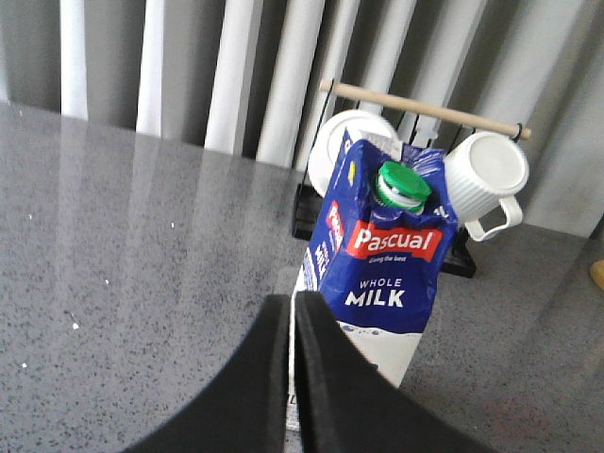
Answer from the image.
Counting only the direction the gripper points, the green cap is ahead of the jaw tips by 0.133 m.
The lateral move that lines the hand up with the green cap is 0.054 m to the right.
